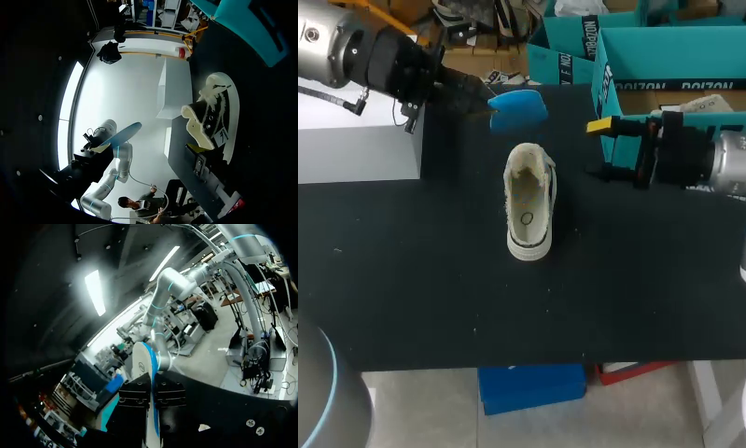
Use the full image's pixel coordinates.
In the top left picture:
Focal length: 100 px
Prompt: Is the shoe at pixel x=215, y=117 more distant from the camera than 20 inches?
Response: no

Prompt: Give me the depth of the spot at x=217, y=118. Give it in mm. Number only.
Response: 168

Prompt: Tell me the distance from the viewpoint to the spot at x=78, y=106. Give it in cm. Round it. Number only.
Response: 167

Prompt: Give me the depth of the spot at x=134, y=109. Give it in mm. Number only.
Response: 1688

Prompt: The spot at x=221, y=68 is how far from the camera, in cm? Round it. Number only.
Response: 22

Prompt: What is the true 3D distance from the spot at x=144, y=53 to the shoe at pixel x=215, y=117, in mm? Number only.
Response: 1454

